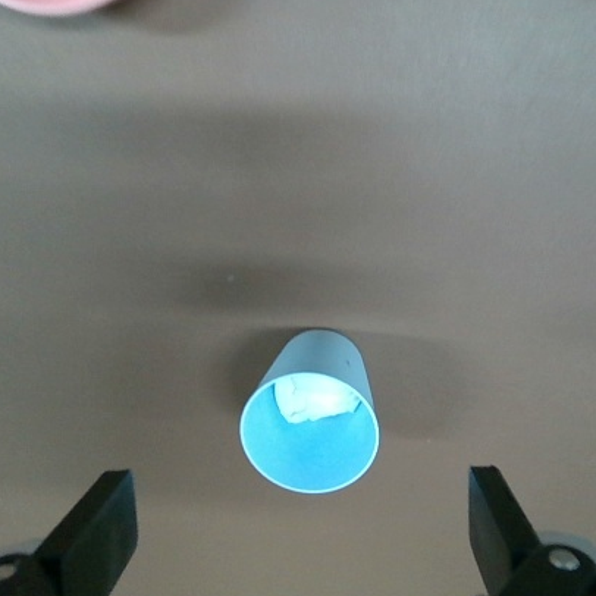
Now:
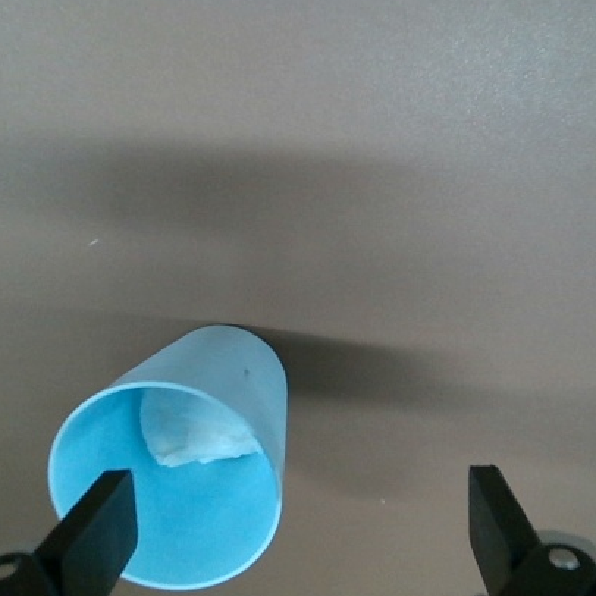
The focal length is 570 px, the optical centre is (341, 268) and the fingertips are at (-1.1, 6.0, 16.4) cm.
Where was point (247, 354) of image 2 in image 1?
[342, 350]
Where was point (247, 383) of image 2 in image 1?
[349, 369]
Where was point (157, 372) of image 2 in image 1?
[287, 368]
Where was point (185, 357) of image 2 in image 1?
[301, 356]
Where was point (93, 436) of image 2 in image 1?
[256, 412]
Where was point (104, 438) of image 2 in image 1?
[260, 412]
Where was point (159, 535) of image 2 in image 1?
[300, 466]
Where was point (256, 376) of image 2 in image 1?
[353, 364]
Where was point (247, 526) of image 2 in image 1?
[356, 455]
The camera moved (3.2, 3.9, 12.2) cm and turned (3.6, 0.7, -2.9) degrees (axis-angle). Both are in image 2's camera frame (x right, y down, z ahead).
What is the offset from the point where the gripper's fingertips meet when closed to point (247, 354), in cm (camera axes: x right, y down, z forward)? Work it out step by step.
In image 1: (342, 350)
Lens distortion: small
Corrected for the turn = (342, 350) rotated by (-3.6, -0.7, 2.9) degrees = (330, 387)
Parallax in x = 330 − 247 = 83 px
Pixels from centre = 330 − 341 = -11 px
Depth = (focal length × move right − pixels from centre × move ahead) / parallax = (570 × 3.2 − (-11) × 12.2) / 83 = (1824 − (-134.2)) / 83 = 1958.2 / 83 = 23.6 cm
Right of the camera = (x − centre x) × depth / focal length = (247 − 341) × 23.6 / 570 = -3.9 cm
Down from the camera = (y − centre y) × depth / focal length = (354 − 268) × 23.6 / 570 = 3.6 cm
Offset = (right, down, depth) − fingertips = (-3.9, 3.6, 23.6) − (-1.1, 6.0, 16.4) = (-2.8, -2.4, 7.2) cm
Between the fingers? no
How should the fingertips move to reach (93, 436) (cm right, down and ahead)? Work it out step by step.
In image 1: (256, 412)
Lens distortion: small
Corrected for the turn = (256, 412) rotated by (-3.6, -0.7, 2.9) degrees = (239, 446)
Parallax in x = 239 − 93 = 146 px
Pixels from centre = 239 − 341 = -102 px
Depth = (focal length × move right − pixels from centre × move ahead) / parallax = (570 × 3.2 − (-102) × 12.2) / 146 = (1824 − (-1244.4)) / 146 = 3068.4 / 146 = 21.0 cm
Right of the camera = (x − centre x) × depth / focal length = (93 − 341) × 21.0 / 570 = -9.1 cm
Down from the camera = (y − centre y) × depth / focal length = (436 − 268) × 21.0 / 570 = 6.2 cm
Offset = (right, down, depth) − fingertips = (-9.1, 6.2, 21.0) − (-1.1, 6.0, 16.4) = (-8.0, 0.2, 4.6) cm
Between the fingers? no
